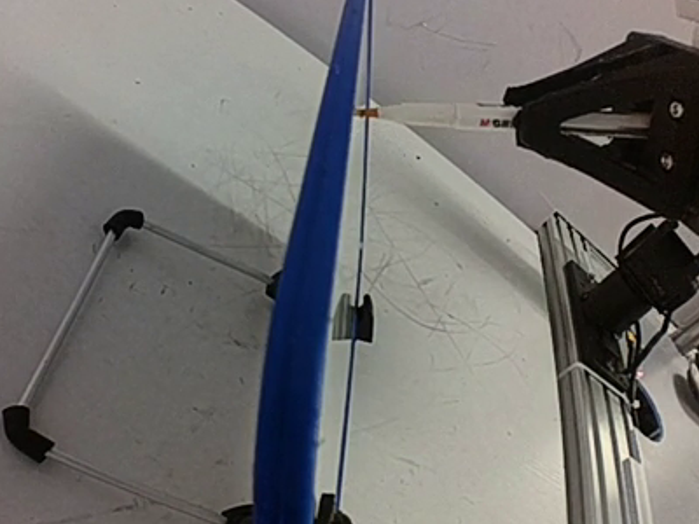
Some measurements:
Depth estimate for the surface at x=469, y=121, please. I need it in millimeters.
I'd estimate 213 mm.

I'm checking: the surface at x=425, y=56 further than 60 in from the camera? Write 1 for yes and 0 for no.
0

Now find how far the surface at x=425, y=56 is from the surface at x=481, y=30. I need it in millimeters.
About 79 mm.

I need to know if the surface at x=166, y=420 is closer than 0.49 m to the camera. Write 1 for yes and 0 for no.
1

